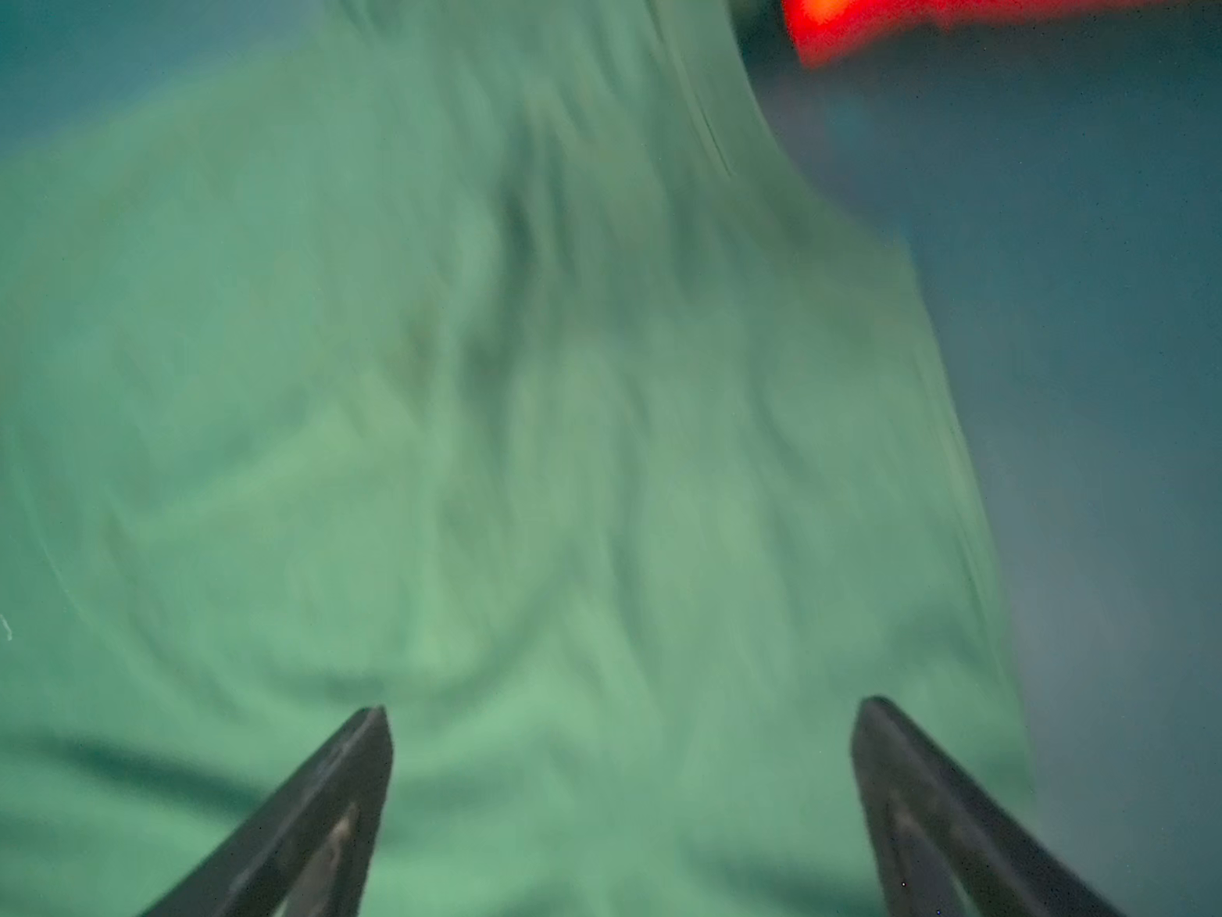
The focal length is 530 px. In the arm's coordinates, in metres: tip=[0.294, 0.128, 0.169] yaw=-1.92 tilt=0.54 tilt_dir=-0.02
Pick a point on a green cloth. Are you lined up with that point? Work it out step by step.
Green cloth: pixel (404, 379)
Where the gripper would land: (661, 566)
Gap right in the image ≈ -0.130 m
Gap up in the image ≈ 0.087 m
Image right, in the arm's axes = (cos(yaw), sin(yaw)) = (cos(-1.92), sin(-1.92)) = (-0.342, -0.940)
Image up, in the arm's axes = (-sin(yaw), cos(yaw)) = (0.940, -0.342)
Move = gap right × image right + gap up × image up = -0.130 × (-0.342, -0.940) + 0.087 × (0.940, -0.342) = (0.126, 0.092) m
New position = tip + move = (0.294, 0.128) + (0.126, 0.092) = (0.420, 0.220) m
Distance to move = √(0.126² + 0.092²) = 0.156 m
Lined up (within 0.02 m)? 0.156 ≥ 0.02, so no
